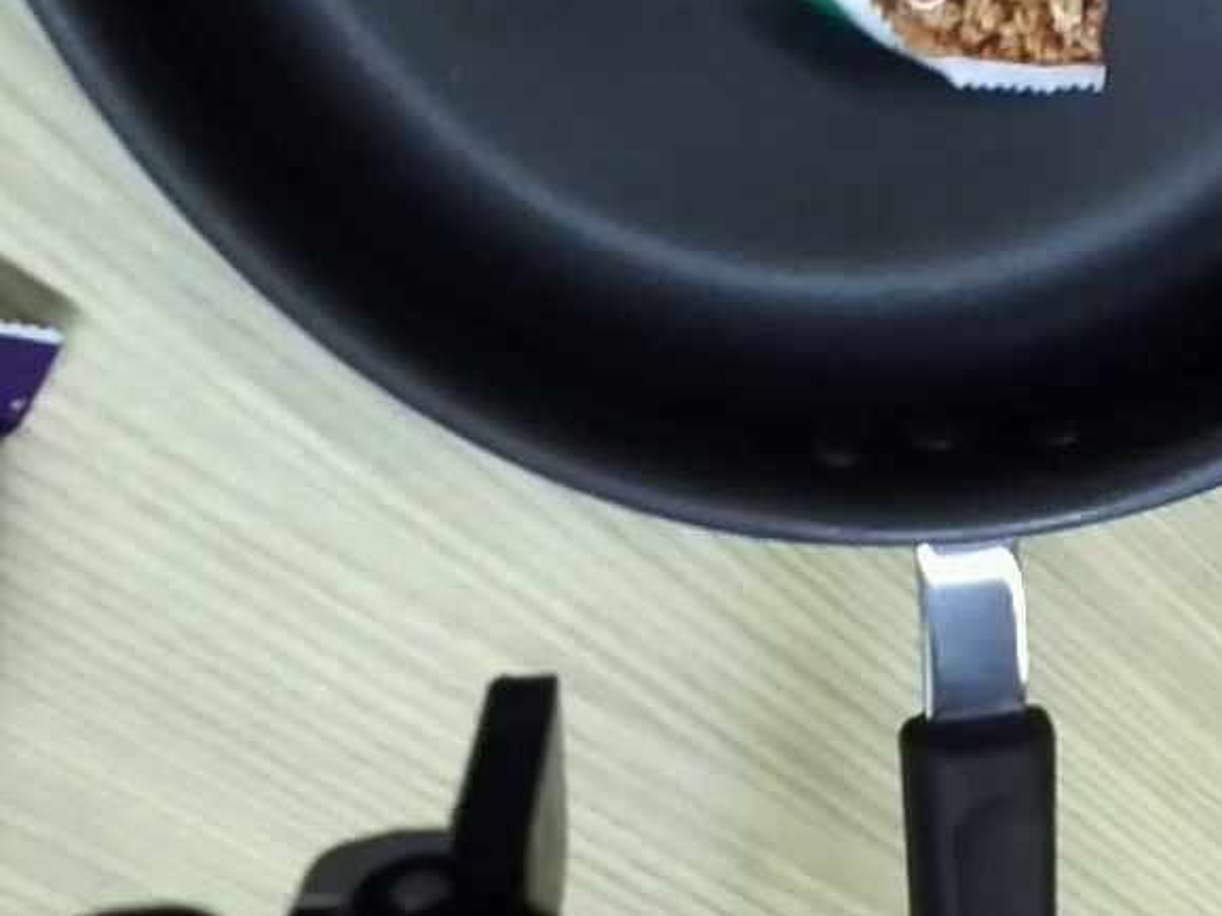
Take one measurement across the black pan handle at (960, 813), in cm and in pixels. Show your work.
Actual size ≈ 2.5 cm
Endpoints: (904, 813), (1054, 813)
Apparent size = 1054 − 904 = 150 px
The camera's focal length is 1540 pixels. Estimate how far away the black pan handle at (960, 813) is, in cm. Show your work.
Depth = focal length × actual size / apparent size = 1540 × 2.5 / 150 = 25.7 cm
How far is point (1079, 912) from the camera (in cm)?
36.7
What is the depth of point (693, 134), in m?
0.27
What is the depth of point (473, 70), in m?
0.26
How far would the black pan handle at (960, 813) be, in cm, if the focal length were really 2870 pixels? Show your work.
Depth = focal length × actual size / apparent size = 2870 × 2.5 / 150 = 47.8 cm
